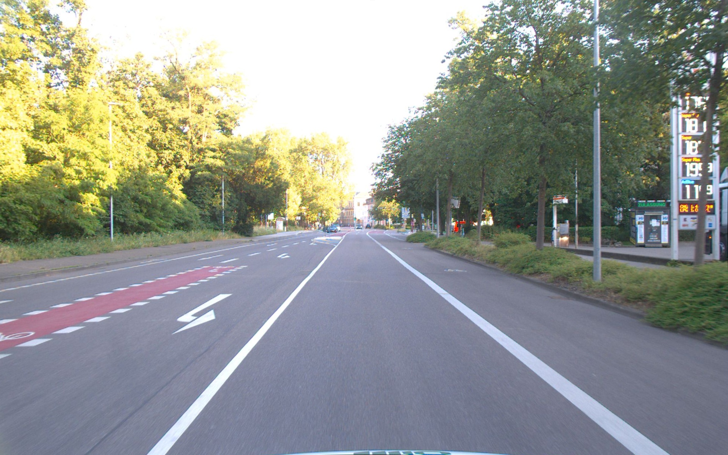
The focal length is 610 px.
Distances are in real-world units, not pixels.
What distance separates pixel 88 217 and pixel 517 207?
3570cm

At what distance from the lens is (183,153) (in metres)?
60.4

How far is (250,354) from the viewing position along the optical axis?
7.02 meters

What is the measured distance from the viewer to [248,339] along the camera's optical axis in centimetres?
799

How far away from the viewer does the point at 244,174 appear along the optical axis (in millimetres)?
72140

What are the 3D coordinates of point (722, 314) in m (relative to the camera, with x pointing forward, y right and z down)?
(9.10, 5.24, 1.28)

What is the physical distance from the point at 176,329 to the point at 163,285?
7.13 metres

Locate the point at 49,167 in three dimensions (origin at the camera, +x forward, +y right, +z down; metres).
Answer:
(30.76, -16.12, -2.72)

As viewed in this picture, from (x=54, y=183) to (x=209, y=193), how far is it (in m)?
30.8

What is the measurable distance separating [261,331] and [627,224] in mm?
53172

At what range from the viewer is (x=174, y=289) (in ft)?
47.3

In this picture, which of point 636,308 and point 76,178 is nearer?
point 636,308

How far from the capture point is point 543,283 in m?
16.6

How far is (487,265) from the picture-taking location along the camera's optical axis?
23585 mm

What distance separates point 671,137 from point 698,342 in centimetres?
1176

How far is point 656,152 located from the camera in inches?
730

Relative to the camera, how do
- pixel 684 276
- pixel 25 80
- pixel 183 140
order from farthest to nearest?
1. pixel 183 140
2. pixel 25 80
3. pixel 684 276

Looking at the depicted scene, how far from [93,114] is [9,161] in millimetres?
7281

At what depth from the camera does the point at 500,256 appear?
2226cm

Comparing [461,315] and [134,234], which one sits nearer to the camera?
[461,315]

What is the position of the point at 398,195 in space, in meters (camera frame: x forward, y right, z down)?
(57.73, 2.69, -2.54)

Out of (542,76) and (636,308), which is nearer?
(636,308)

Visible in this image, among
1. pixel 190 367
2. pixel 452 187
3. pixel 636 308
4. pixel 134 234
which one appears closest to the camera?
pixel 190 367
